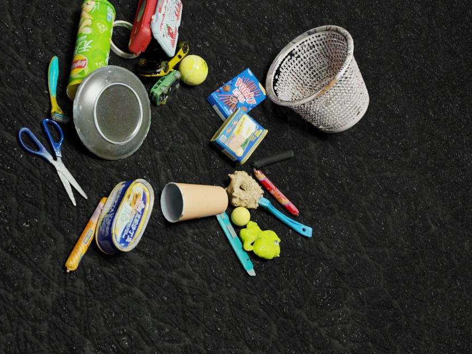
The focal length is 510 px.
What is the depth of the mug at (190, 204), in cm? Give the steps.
Opposite edges: (160, 202), (228, 202)
Physical size across the view ≈ 13.6 cm
Size in pixels = 228 - 160 = 68 px
Distance = focal length * physical size / size in pixels = 510 * 13.6 / 68 = 102.0 cm
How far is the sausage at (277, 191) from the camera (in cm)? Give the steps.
Opposite edges: (253, 170), (298, 215)
Physical size across the view ≈ 14.7 cm
Size in pixels = sqrt((298 - 253)^2 + (215 - 170)^2) = 64 px
Distance = focal length * physical size / size in pixels = 510 * 14.7 / 64 = 117.1 cm
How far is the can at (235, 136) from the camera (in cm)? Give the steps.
Opposite edges: (253, 119), (224, 154)
Physical size across the view ≈ 10.0 cm
Size in pixels = sqrt((253 - 224)^2 + (154 - 119)^2) = 45 px
Distance = focal length * physical size / size in pixels = 510 * 10.0 / 45 = 113.3 cm
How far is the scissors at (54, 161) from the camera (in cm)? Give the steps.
Opposite edges: (23, 127), (87, 198)
Physical size across the view ≈ 17.5 cm
Size in pixels = sqrt((87 - 23)^2 + (198 - 127)^2) = 96 px
Distance = focal length * physical size / size in pixels = 510 * 17.5 / 96 = 93.0 cm
